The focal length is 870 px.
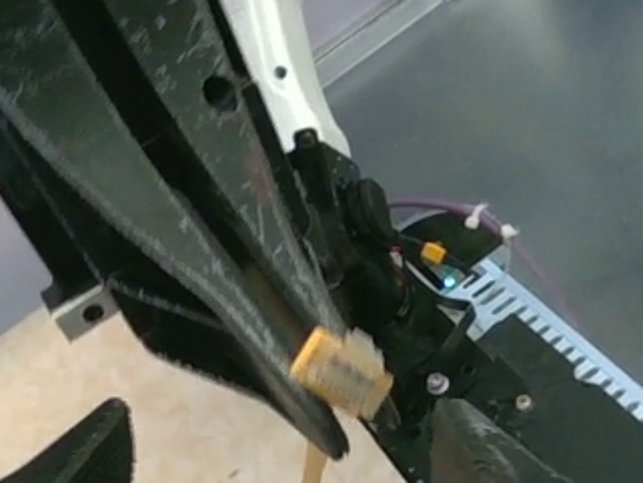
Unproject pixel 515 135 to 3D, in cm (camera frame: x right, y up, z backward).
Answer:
(14.2, 7.7, -65.3)

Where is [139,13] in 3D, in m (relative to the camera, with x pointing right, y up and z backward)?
(-0.039, 0.049, -0.188)

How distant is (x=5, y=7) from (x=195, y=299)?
0.076m

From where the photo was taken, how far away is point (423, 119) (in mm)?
710

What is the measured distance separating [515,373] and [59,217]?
0.354 m

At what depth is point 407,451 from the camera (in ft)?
1.667

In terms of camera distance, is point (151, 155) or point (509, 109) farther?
point (509, 109)

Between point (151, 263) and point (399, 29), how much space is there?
25.23 inches

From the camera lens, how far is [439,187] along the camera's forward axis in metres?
0.648

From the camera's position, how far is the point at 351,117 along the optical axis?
750 mm

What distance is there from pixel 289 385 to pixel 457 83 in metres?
0.580

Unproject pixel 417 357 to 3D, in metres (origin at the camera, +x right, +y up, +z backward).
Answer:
(0.058, -0.071, -0.529)

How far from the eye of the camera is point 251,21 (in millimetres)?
497

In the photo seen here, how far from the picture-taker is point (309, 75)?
1.650 feet

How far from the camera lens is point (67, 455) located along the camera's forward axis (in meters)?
0.113

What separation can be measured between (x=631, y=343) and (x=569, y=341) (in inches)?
1.37

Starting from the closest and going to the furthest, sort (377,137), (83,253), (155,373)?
(83,253), (155,373), (377,137)

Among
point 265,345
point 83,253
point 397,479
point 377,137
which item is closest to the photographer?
point 265,345

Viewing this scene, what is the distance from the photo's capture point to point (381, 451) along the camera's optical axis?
0.516 m

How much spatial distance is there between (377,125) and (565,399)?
318 millimetres

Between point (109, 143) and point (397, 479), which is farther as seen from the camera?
point (397, 479)

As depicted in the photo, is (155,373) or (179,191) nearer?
(179,191)

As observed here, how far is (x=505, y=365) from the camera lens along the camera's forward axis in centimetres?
51.4
